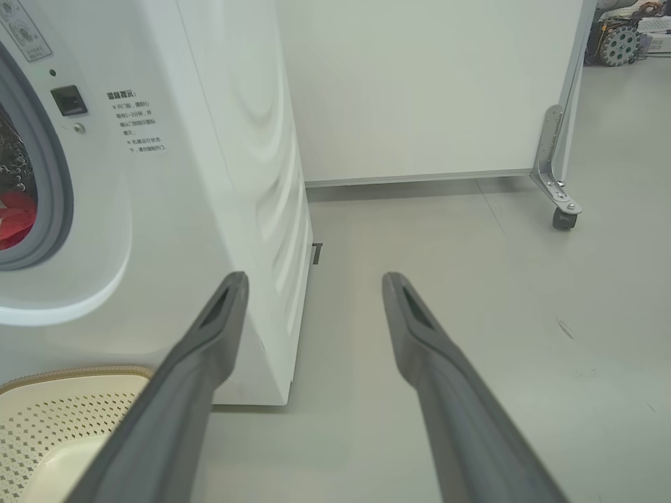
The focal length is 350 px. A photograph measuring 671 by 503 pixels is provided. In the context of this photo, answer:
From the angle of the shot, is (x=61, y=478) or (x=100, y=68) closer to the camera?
(x=100, y=68)

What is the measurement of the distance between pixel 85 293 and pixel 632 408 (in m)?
0.672

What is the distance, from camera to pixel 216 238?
27.9cm

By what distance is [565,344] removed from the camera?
53.8cm

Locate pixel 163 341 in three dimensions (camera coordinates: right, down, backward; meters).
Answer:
(-0.195, 0.100, -0.358)

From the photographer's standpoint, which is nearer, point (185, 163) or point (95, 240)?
point (185, 163)

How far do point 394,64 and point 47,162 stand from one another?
0.670m

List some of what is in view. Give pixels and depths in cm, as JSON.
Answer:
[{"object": "white partition", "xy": [428, 84], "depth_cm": 75.7}, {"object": "caster", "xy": [562, 218], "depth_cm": 75.5}]

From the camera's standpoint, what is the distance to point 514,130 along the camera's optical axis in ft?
2.656

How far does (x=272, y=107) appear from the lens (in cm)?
49.2

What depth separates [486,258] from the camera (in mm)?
718

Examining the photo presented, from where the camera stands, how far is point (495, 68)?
0.742m

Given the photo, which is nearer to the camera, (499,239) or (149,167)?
(149,167)

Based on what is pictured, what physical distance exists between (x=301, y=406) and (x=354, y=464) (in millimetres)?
106

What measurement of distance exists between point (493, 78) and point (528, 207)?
0.981ft

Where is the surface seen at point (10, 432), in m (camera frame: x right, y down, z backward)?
(-0.420, 0.233, -0.369)

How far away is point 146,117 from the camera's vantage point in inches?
8.75

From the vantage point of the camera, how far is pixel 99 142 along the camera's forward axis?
244mm
